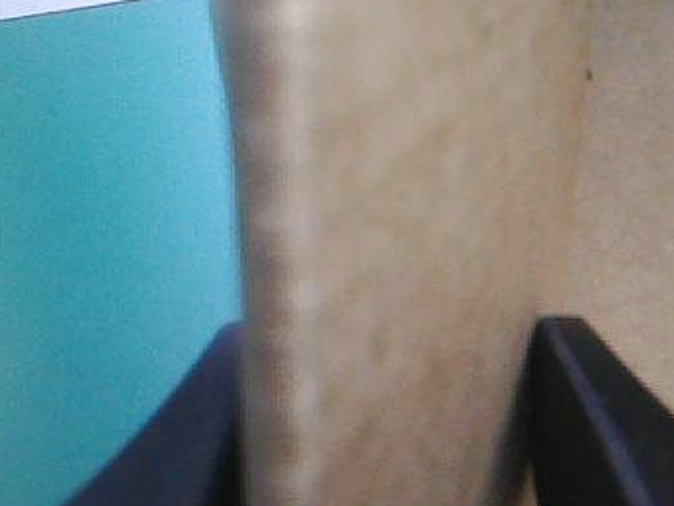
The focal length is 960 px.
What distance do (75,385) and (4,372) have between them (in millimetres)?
34

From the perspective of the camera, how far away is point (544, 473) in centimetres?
11.4

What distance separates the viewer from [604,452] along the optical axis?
87 mm

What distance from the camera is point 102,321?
1.571ft

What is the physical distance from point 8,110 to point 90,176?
2.57 inches

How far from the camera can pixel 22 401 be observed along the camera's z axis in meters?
0.46

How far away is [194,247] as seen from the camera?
494 mm

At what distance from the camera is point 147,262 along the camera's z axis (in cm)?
49.1

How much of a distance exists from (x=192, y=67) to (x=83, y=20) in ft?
0.25

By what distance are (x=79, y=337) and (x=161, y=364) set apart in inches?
1.66

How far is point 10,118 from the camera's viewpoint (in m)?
0.53

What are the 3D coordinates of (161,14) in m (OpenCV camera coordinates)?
(-0.103, -0.140, 0.562)

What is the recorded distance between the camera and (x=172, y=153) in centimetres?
51.8

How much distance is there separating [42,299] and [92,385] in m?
0.05

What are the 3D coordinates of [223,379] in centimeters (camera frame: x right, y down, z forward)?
(-1.2, 1.3, 10.4)

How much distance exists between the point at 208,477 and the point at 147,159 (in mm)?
446

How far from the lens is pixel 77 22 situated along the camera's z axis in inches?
22.15

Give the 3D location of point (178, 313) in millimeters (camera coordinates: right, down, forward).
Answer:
(-76, 28, 479)
